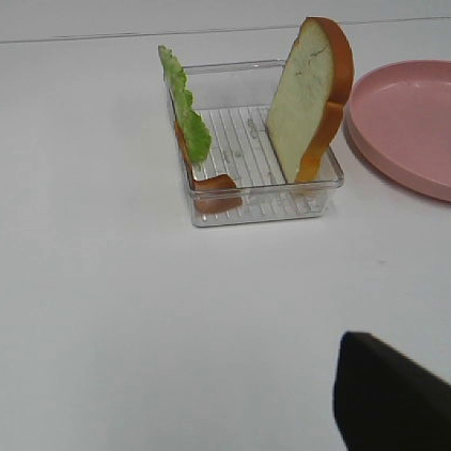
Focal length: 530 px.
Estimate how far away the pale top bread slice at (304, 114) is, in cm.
45.7
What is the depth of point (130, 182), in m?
0.516
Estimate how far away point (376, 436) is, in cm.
10.3
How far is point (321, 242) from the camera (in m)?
0.465
